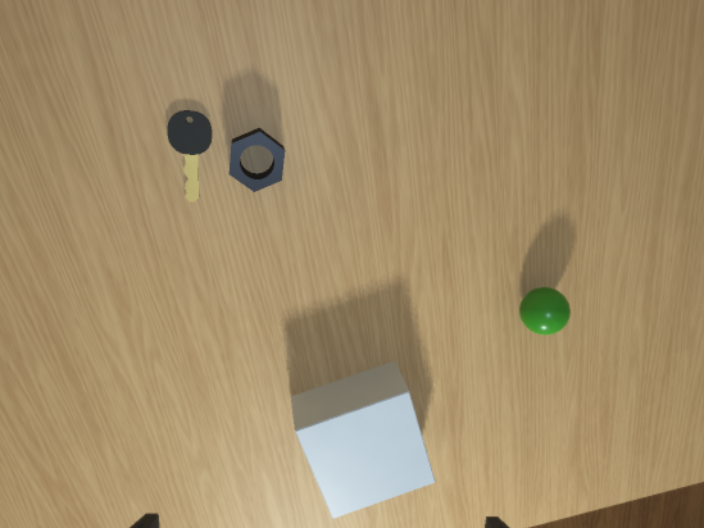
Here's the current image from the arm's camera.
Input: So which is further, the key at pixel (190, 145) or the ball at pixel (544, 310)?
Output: ball
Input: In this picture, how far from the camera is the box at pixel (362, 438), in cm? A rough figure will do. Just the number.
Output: 39
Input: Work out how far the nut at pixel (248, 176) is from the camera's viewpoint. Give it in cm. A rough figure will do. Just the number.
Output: 33
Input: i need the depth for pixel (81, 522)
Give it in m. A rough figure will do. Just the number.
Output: 0.42
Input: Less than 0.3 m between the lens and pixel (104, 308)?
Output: no
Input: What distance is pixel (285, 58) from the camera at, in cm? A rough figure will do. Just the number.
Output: 32
